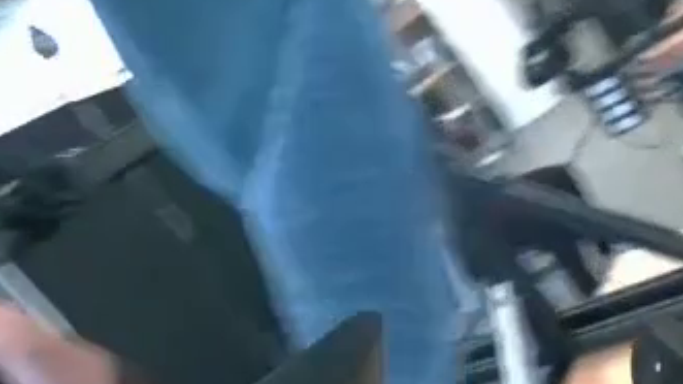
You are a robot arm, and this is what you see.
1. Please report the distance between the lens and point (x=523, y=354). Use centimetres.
Around 63.8 centimetres.
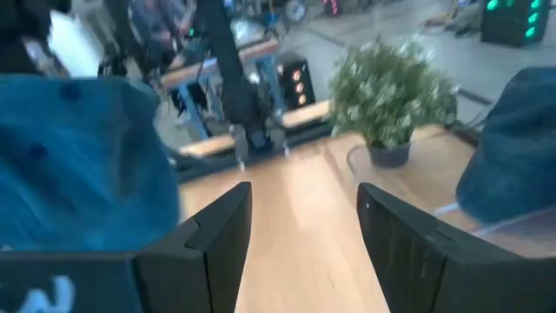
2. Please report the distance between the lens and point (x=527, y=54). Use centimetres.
Around 258.4 centimetres.
